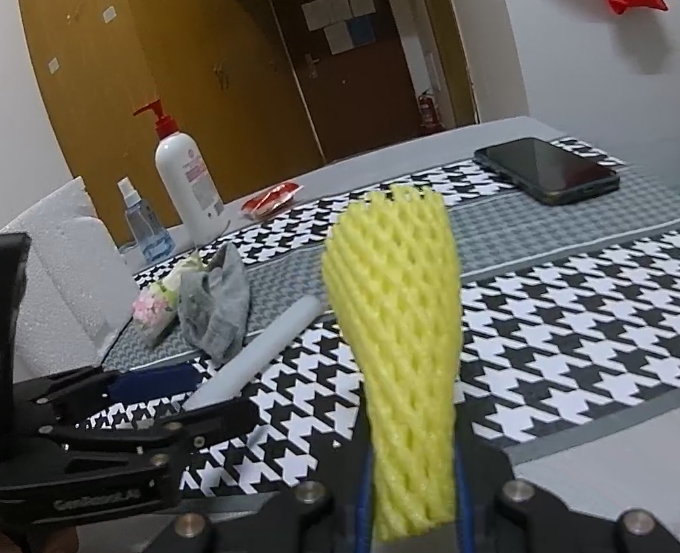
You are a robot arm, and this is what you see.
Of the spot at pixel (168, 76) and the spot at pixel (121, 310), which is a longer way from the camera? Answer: The spot at pixel (168, 76).
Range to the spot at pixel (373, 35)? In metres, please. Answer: Roughly 3.335 meters.
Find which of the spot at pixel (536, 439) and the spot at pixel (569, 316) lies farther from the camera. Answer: The spot at pixel (569, 316).
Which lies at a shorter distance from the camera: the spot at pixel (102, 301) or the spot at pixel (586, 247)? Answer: The spot at pixel (586, 247).
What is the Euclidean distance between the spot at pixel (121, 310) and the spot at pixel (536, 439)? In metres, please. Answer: Roughly 0.403 meters.
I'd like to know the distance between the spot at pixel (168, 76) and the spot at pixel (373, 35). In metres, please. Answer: Roughly 2.585 meters.
